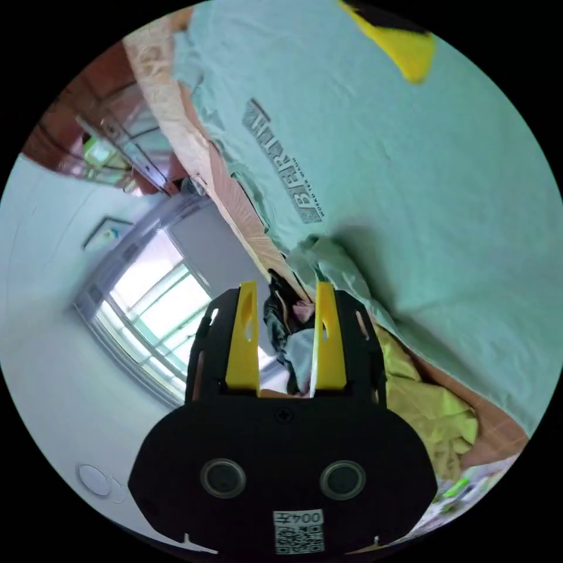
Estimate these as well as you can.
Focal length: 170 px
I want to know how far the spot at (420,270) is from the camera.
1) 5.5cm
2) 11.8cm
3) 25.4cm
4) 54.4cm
2
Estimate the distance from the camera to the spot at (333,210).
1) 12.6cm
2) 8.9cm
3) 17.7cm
3
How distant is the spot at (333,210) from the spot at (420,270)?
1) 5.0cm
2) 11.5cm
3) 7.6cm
2
